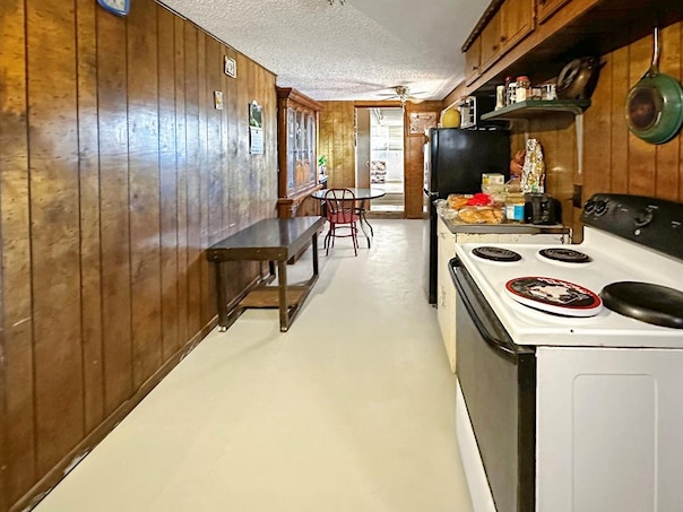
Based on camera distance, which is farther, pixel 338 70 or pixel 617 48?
pixel 338 70

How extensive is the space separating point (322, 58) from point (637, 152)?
3.45 m

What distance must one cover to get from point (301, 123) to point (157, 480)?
559 centimetres

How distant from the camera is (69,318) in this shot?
6.88 feet

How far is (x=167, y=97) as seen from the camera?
118 inches

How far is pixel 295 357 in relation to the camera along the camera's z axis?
3.28m

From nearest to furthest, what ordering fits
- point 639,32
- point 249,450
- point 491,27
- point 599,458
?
point 599,458
point 639,32
point 249,450
point 491,27

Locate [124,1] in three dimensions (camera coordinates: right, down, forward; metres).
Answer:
(-1.02, -1.20, 2.45)

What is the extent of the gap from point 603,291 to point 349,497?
115 centimetres

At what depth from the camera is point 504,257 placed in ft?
6.17

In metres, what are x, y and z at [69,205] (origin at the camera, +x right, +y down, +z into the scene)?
(-1.08, -0.20, 2.07)

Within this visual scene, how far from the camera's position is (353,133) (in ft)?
32.7

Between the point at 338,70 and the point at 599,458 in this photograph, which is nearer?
the point at 599,458

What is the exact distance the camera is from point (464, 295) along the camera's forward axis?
168cm

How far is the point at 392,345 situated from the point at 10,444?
7.36 feet

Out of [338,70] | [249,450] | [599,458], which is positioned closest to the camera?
[599,458]

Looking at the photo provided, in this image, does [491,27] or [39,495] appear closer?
[39,495]

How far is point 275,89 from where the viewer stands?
5748 millimetres

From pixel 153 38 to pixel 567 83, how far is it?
6.94 feet

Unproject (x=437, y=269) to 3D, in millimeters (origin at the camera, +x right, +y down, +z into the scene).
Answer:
(755, 107, 4170)

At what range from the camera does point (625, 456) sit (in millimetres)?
1152

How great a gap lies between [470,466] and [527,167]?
194 centimetres

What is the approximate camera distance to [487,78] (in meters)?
3.38
